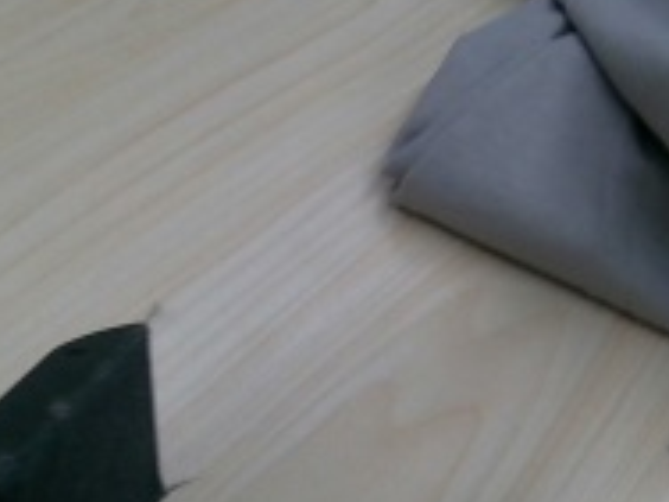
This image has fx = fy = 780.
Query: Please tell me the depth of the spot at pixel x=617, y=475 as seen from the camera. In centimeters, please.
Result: 18.5 cm
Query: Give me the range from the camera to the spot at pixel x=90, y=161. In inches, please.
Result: 9.5 in
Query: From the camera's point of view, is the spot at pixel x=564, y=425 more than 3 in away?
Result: yes
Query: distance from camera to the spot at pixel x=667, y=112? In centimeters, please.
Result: 19.8 cm
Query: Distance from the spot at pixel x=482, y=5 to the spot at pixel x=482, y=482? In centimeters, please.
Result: 19.6 cm
